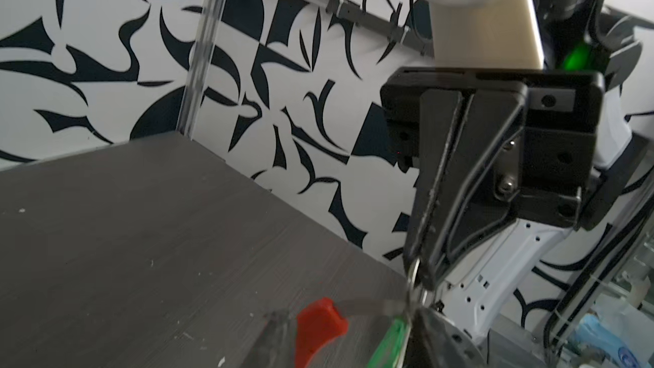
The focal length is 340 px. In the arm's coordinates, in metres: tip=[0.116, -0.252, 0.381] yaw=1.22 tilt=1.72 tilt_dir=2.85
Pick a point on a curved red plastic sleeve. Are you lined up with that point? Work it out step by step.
Curved red plastic sleeve: pixel (319, 312)
Where the gripper would land, going straight down: below the picture
Error right in the picture ≈ -0.004 m
Error up in the picture ≈ 0.024 m
Picture right, in the arm's axes = (cos(yaw), sin(yaw)) = (cos(1.22), sin(1.22)) = (0.344, 0.939)
Picture up, in the arm's axes = (-sin(yaw), cos(yaw)) = (-0.939, 0.344)
Move = error right · picture right + error up · picture up = -0.004 · (0.344, 0.939) + 0.024 · (-0.939, 0.344) = (-0.024, 0.004) m
Target = tip + move = (0.116, -0.252) + (-0.024, 0.004) = (0.092, -0.248) m
Distance to move = √((-0.024)² + 0.004²) = 0.024 m
Lined up (within 0.02 m)? 0.024 ≥ 0.02, so no
